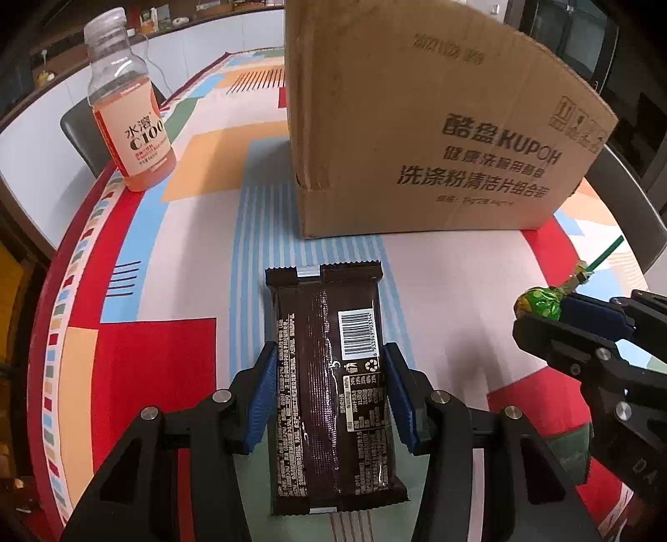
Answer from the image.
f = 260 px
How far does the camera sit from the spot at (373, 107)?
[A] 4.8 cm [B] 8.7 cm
[B] 8.7 cm
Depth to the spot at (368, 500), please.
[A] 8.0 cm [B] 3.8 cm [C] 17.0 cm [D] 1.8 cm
[A] 8.0 cm
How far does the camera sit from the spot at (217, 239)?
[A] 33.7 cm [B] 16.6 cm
[B] 16.6 cm
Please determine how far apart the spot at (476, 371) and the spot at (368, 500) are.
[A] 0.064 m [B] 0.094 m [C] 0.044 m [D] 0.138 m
[B] 0.094 m
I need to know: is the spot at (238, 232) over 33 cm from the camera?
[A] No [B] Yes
[A] No
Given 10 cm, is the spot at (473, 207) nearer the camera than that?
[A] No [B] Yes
[A] No
